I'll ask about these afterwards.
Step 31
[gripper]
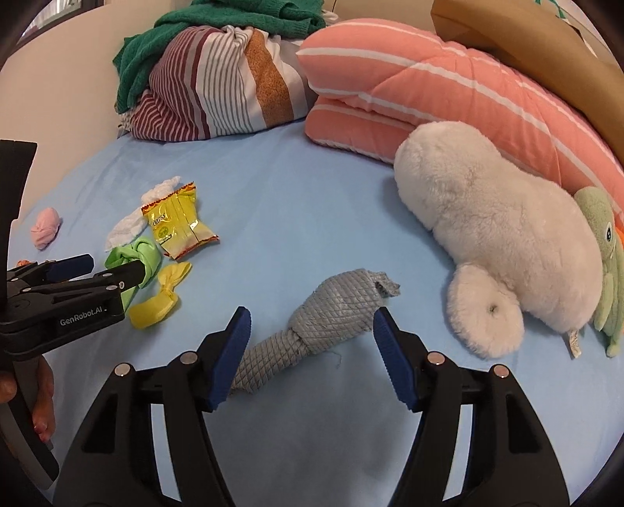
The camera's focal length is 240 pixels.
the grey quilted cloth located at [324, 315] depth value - 5.6 in
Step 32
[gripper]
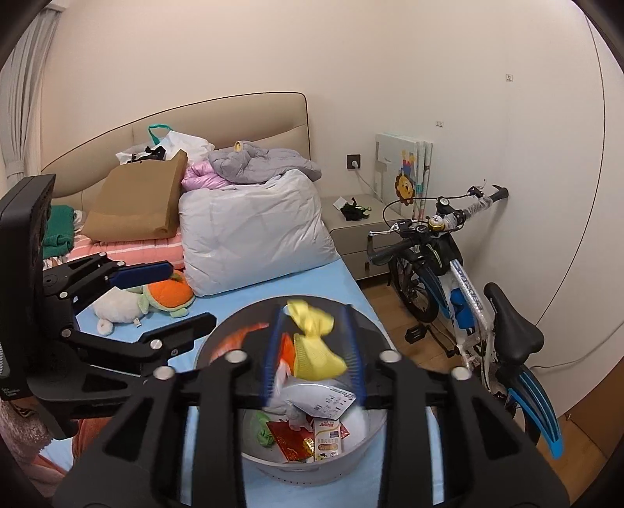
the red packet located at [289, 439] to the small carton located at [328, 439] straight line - 2.7 in
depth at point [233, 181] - 28.5 in
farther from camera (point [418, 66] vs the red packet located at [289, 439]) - point [418, 66]
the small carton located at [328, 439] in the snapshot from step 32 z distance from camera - 13.1 in
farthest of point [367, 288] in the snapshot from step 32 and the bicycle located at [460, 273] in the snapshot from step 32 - point [367, 288] in the snapshot from step 32
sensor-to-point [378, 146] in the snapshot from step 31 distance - 11.3 in
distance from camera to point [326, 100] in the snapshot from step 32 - 43.6 in
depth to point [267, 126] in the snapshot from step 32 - 39.9 in
